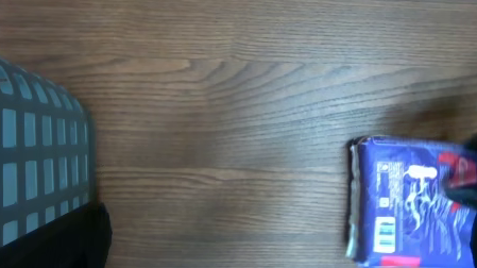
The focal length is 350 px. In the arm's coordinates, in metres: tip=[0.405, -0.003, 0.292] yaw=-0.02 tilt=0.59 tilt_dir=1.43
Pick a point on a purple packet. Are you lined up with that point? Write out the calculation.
Purple packet: at (409, 225)
Spot straight below the gripper: (263, 163)
Error right in the picture ~ 0.143 m
Error up in the picture ~ -0.056 m
Picture right, in the arm's axes = (cos(yaw), sin(yaw)) = (cos(-0.02), sin(-0.02)) = (1.000, -0.020)
Picture up, in the arm's axes = (-sin(yaw), cos(yaw)) = (0.020, 1.000)
Move = error right * picture right + error up * picture up = 0.143 * (1.000, -0.020) + (-0.056) * (0.020, 1.000) = (0.142, -0.059) m
Target = tip + move = (0.405, -0.003) + (0.142, -0.059) = (0.547, -0.062) m
Length of the move = sqrt(0.142**2 + (-0.059)**2) = 0.154 m
Lined up (within 0.02 m)? 0.154 >= 0.02, so no
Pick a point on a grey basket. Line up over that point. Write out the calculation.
Grey basket: at (18, 124)
Spot straight below the gripper: (263, 163)
Error right in the picture ~ -0.169 m
Error up in the picture ~ 0.033 m
Picture right, in the arm's axes = (cos(yaw), sin(yaw)) = (cos(-0.02), sin(-0.02)) = (1.000, -0.020)
Picture up, in the arm's axes = (-sin(yaw), cos(yaw)) = (0.020, 1.000)
Move = error right * picture right + error up * picture up = -0.169 * (1.000, -0.020) + 0.033 * (0.020, 1.000) = (-0.168, 0.036) m
Target = tip + move = (0.405, -0.003) + (-0.168, 0.036) = (0.237, 0.033) m
Length of the move = sqrt((-0.168)**2 + 0.036**2) = 0.172 m
Lined up to begin with (within 0.02 m)? 0.172 >= 0.02, so no
